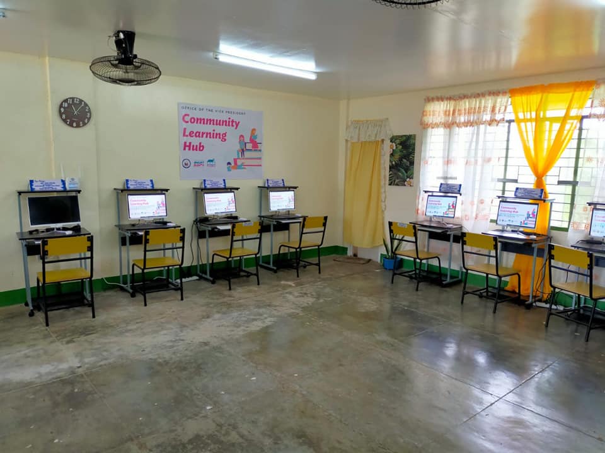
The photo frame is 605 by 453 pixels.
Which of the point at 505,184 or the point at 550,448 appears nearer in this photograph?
the point at 550,448

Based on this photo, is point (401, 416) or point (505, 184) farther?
point (505, 184)

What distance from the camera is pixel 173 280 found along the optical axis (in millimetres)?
5719

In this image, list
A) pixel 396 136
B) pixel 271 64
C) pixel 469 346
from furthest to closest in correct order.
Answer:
pixel 396 136
pixel 271 64
pixel 469 346

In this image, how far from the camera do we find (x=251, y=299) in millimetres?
5156

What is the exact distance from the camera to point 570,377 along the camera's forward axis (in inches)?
131

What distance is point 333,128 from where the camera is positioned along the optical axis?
745 centimetres

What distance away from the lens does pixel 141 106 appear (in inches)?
213

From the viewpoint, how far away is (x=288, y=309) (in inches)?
189

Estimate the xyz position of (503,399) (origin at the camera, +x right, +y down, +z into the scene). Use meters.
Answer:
(1.39, 1.20, 2.99)

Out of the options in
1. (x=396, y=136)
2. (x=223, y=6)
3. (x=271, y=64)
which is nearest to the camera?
(x=223, y=6)

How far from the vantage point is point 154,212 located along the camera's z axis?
5383 mm

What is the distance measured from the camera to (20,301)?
188 inches

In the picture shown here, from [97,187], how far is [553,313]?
5.31 m

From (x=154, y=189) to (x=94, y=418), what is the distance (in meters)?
3.16

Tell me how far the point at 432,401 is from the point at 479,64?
3.59 m

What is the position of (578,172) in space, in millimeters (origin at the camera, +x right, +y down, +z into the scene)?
(3143, -620, 4910)

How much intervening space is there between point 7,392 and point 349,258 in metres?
5.32

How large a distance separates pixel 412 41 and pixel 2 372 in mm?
4328

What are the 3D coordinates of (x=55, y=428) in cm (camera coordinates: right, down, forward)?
(-147, 120, 257)

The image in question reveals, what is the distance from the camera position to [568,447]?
8.14ft

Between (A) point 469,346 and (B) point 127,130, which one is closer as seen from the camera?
(A) point 469,346

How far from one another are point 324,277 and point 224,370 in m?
3.05
